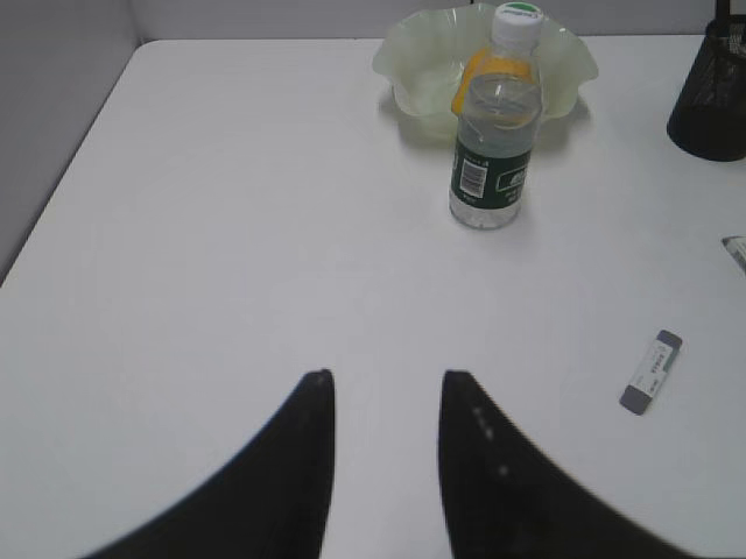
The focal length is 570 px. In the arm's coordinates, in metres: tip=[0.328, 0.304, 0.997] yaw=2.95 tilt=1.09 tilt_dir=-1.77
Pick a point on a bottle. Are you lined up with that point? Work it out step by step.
Bottle: at (501, 110)
Where the gripper would land if it went straight down: below the image
Offset right in the image ≈ 0.085 m
Offset up in the image ≈ 0.285 m
Image right, in the arm's axes = (cos(yaw), sin(yaw)) = (cos(2.95), sin(2.95)) = (-0.982, 0.190)
Image up, in the arm's axes = (-sin(yaw), cos(yaw)) = (-0.190, -0.982)
Move = offset right × image right + offset up × image up = 0.085 × (-0.982, 0.190) + 0.285 × (-0.190, -0.982) = (-0.138, -0.264) m
Goal = tip + move = (0.328, 0.304) + (-0.138, -0.264) = (0.190, 0.040) m
Distance to move = √((-0.138)² + (-0.264)²) = 0.298 m
Lined up (within 0.02 m)? 0.298 ≥ 0.02, so no
